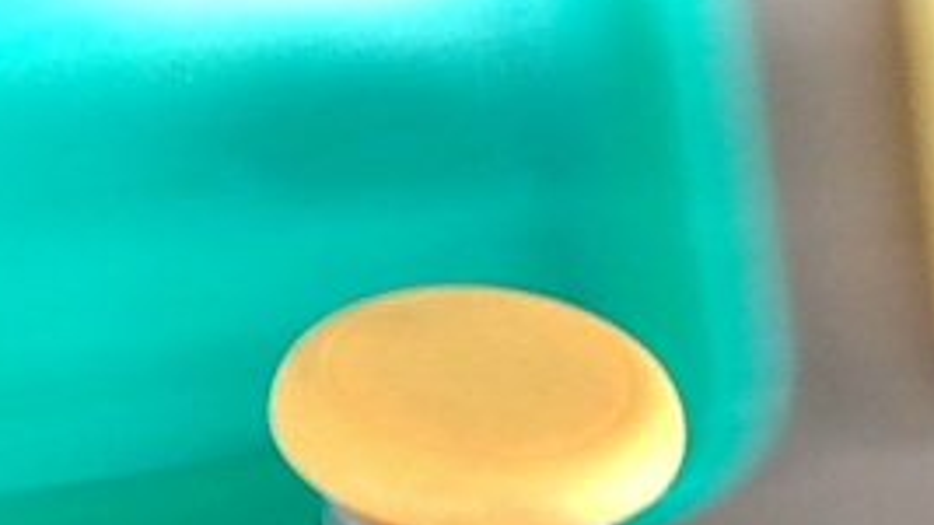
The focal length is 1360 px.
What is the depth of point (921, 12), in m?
0.260
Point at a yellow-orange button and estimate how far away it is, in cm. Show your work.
Pixel: (484, 425)
Endpoints: (274, 425), (683, 425)
Size in the image = 683 − 274 = 409 px
Actual size ≈ 4.1 cm
Depth = focal length × actual size / size in the image = 1360 × 4.1 / 409 = 13.6 cm
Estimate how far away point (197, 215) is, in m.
0.254
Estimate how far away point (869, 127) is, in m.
0.263
